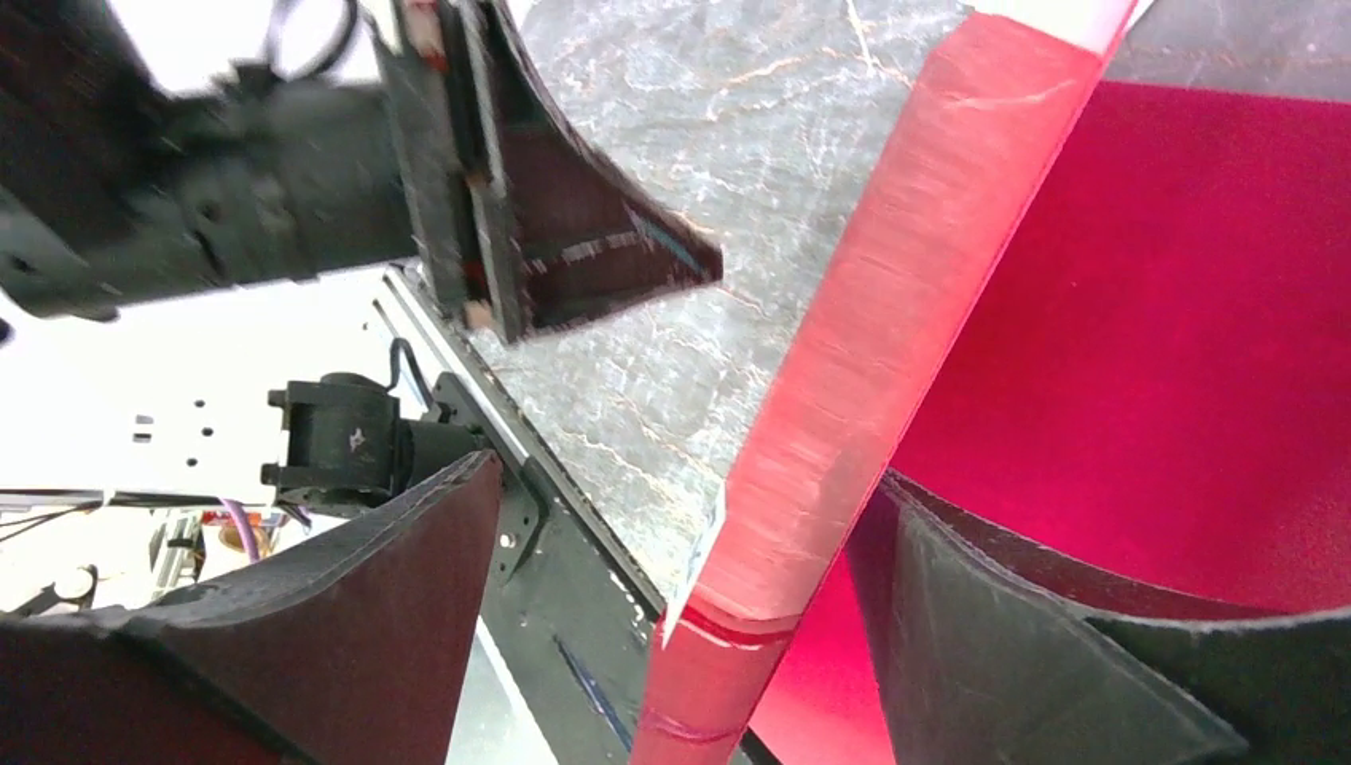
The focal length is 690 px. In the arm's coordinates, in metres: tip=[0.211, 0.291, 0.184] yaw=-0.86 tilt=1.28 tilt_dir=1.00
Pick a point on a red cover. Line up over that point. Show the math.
Red cover: at (1006, 83)
Going straight down, the gripper lands at: (975, 514)
Offset right in the picture ≈ 0.083 m
Offset up in the picture ≈ 0.040 m
Picture right, in the arm's axes = (cos(yaw), sin(yaw)) = (cos(-0.86), sin(-0.86)) = (0.652, -0.758)
Picture up, in the arm's axes = (-sin(yaw), cos(yaw)) = (0.758, 0.652)
Move = offset right * picture right + offset up * picture up = 0.083 * (0.652, -0.758) + 0.040 * (0.758, 0.652) = (0.084, -0.037) m
Goal = tip + move = (0.211, 0.291) + (0.084, -0.037) = (0.295, 0.254) m
Length of the move = sqrt(0.084^2 + (-0.037)^2) = 0.092 m
Lined up before moving (within 0.02 m)? 0.092 >= 0.02, so no
